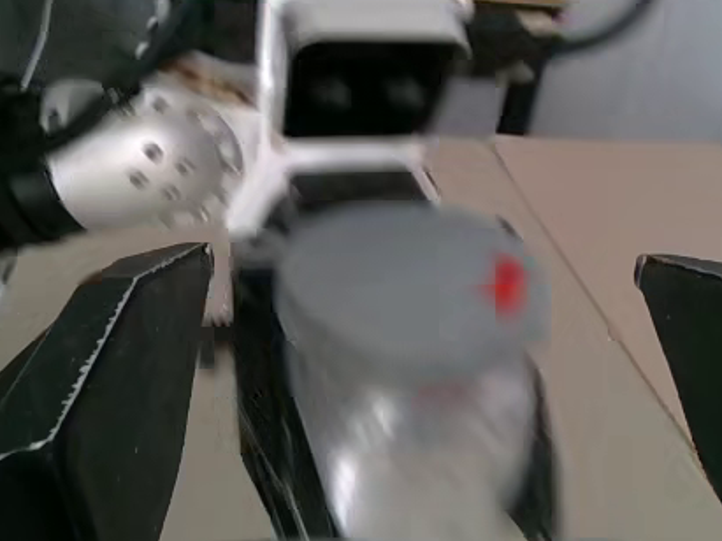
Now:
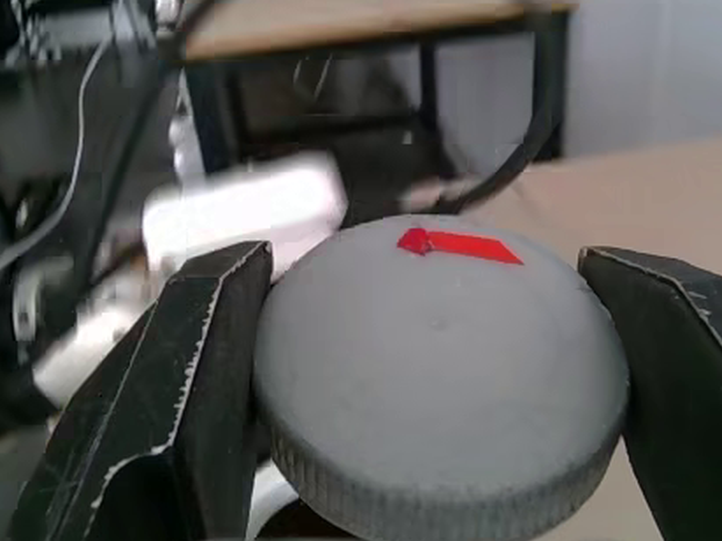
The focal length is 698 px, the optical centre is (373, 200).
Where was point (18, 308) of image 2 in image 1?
[48, 108]
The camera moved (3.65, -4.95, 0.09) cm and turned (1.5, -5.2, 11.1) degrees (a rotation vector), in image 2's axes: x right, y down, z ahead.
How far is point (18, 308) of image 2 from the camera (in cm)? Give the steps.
Match in image 1: (48, 108)
Lens distortion: small
With the camera's turn undone = (48, 108) rotated by (-1.5, 5.2, -11.1) degrees = (113, 185)
Shift in y = 185 - 308 = -123 px
Pixels from centre = 185 - 200 = -15 px
Depth = (focal length * move down - pixels from centre * move ahead) / shift = (698 * (-4.95) - (-15) * 0.09) / (-123) = (-3455.1 - (-1.35)) / (-123) = -3453.75 / (-123) = 28.1 cm
